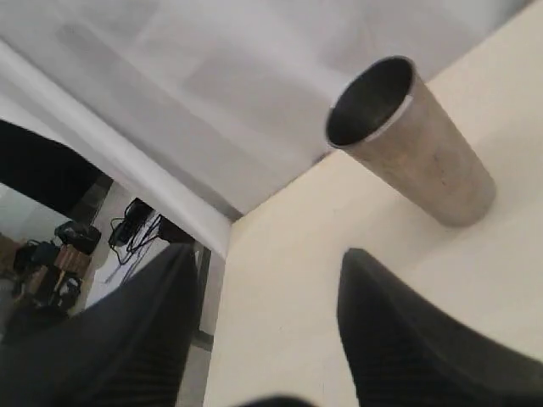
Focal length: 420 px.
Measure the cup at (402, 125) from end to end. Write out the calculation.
Real size ≈ 15.6 cm
Edge pixels: (347, 86), (494, 190)
Size in pixels = √((494 - 347)² + (190 - 86)²) = 180 px
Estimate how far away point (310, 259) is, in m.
0.530
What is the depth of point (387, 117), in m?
0.365
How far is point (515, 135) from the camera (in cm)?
40.3
